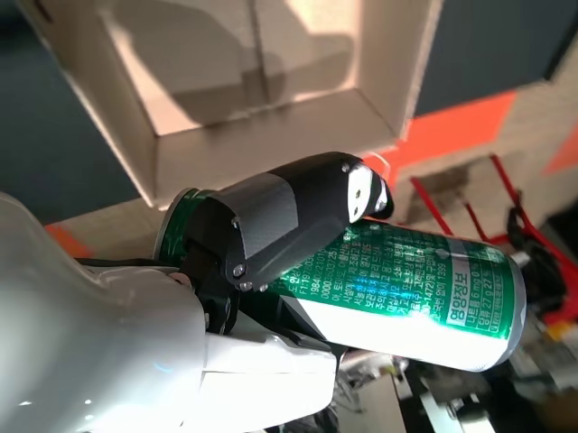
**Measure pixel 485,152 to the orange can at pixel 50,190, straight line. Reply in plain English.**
I don't see an orange can.

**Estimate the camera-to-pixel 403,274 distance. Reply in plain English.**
In this image, the depth of pixel 403,274 is roughly 4.9 in.

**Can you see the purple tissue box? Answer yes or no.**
No

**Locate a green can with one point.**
397,280

